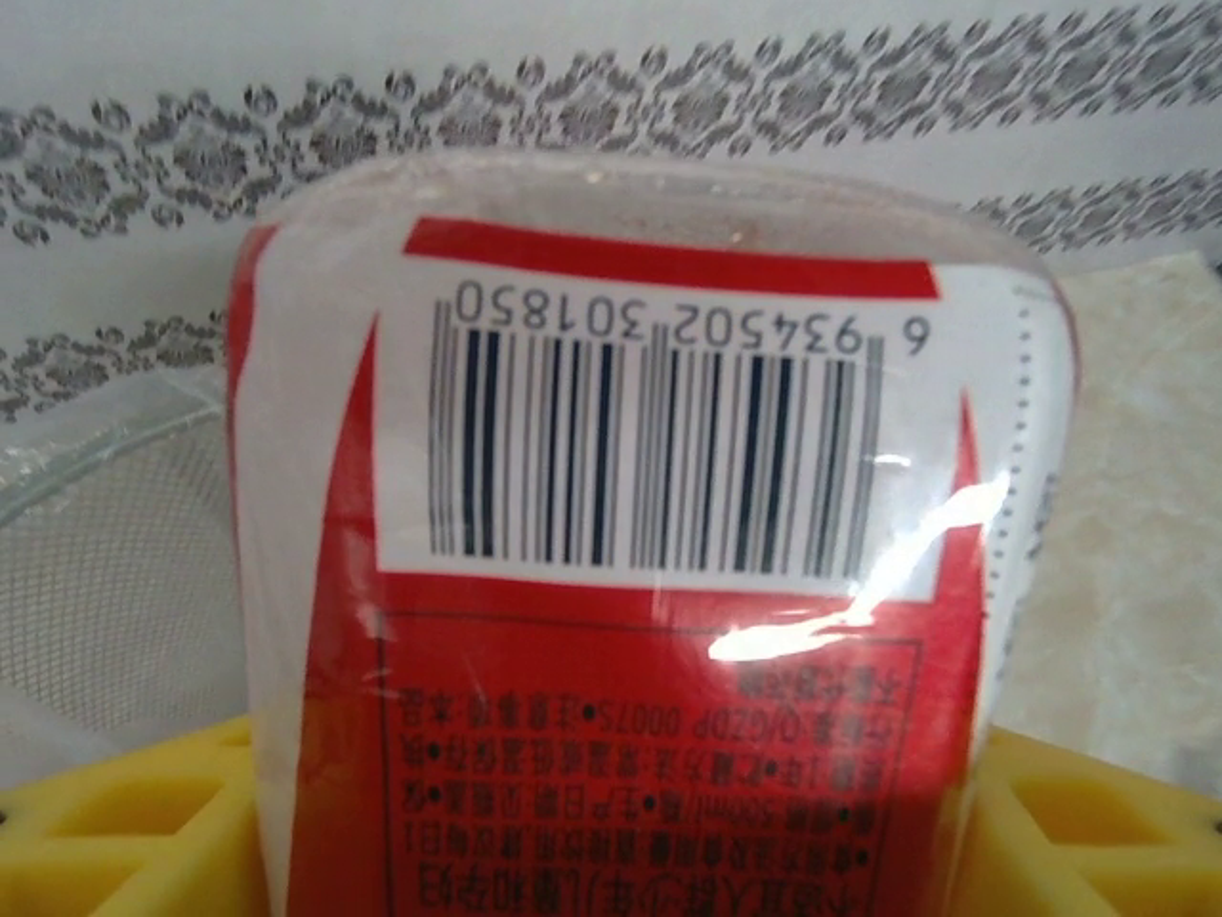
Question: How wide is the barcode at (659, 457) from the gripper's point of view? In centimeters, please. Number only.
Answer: 1.5

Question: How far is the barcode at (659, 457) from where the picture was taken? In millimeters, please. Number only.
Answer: 45

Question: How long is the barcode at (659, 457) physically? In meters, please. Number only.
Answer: 0.027

